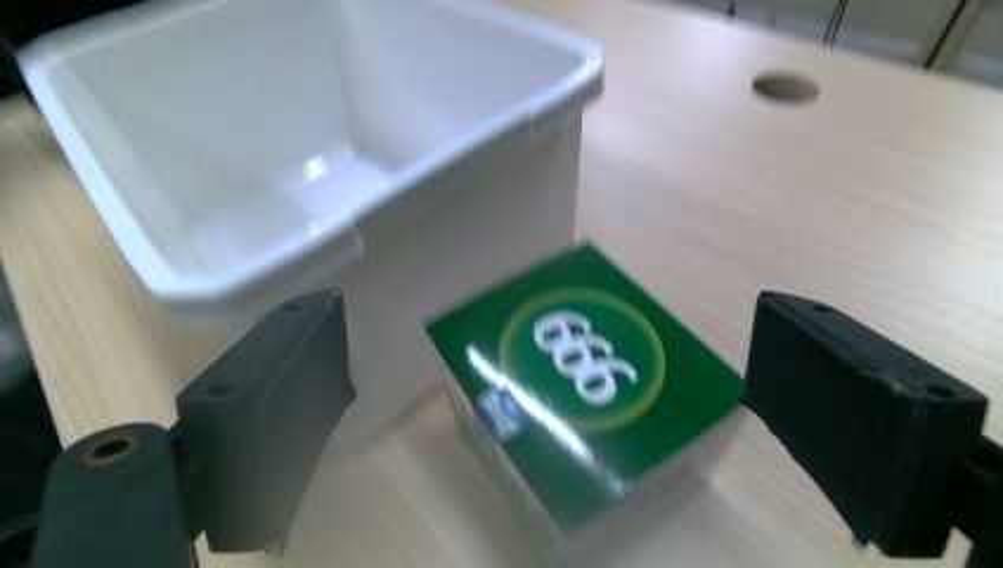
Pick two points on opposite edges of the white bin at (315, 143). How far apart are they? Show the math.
Real size ≈ 17.8 cm
Edges: (102, 218), (573, 218)
Size in pixels = 573 − 102 = 471 px
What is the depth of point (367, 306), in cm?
17.9
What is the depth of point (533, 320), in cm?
18.3
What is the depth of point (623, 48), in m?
0.45
